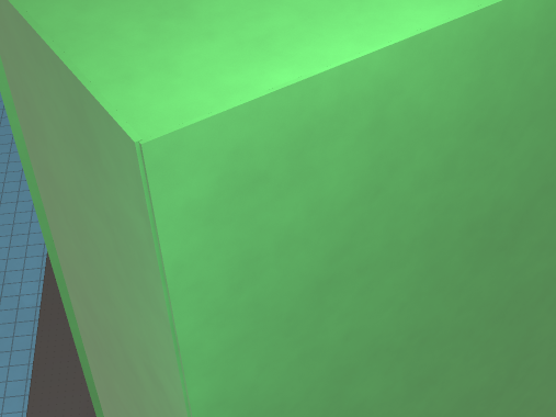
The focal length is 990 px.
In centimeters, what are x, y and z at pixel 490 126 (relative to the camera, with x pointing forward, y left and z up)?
(82.6, -17.8, 6.8)

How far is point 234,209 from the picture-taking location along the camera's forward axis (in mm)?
714

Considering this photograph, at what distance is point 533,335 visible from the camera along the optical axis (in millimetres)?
1073

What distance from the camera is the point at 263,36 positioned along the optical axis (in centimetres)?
72.7

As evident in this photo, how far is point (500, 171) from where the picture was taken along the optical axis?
0.869 metres

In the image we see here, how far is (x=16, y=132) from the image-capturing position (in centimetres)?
96.5

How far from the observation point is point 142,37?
73.5cm

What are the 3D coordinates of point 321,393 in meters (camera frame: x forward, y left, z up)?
(0.908, -0.041, -0.171)

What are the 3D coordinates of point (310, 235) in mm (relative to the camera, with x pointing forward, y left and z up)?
(776, -26, -21)

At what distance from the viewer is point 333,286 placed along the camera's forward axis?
82.9 centimetres

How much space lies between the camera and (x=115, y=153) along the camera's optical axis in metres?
0.688

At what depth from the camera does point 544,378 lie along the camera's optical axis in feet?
3.764
